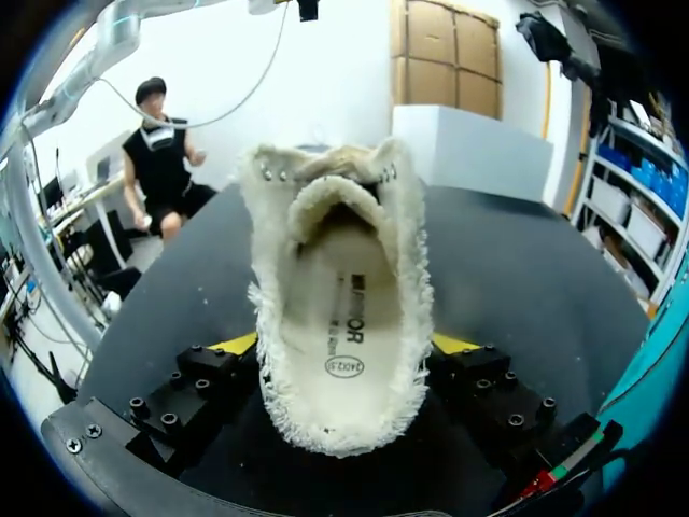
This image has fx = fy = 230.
**Work out how far the point at (405, 446) is from the camera's viewpoint. I need it in cm. Just the number.**
7.7

**Let me know the depth of the point at (390, 67). I need it in cm. Just the number.**
107.9

**In terms of distance from the camera, by what margin does the point at (323, 75) exceed the point at (255, 297)? I need it in cm. Just the number.**
103.5

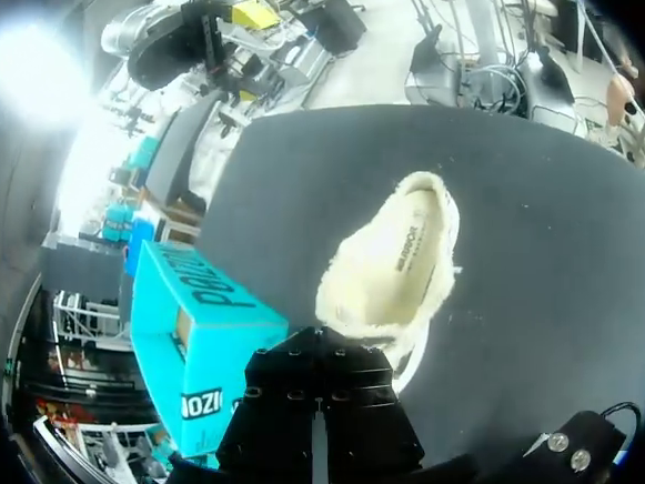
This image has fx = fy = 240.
**Work out how far the point at (222, 224) is from the camera's viewpoint. I need it in cm. Just the number.**
50.7

**Let me know the depth of the point at (415, 407). I need it in cm. Just the number.**
20.6

**In terms of distance from the camera, by what margin does the point at (155, 142) exceed the point at (331, 203)? I need it in cm. Just the number.**
158.0

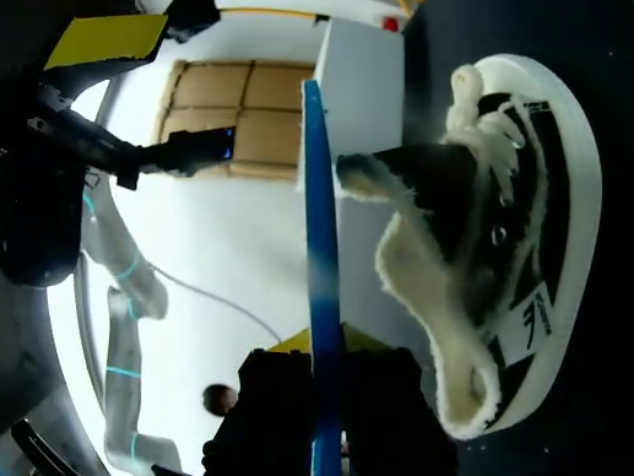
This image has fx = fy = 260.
**Work out how far the point at (524, 96) is from the camera's viewpoint. I need it in cm. Just the number.**
8.9

**Let me know the depth of the point at (248, 284). I need it in cm. Just the number.**
154.2

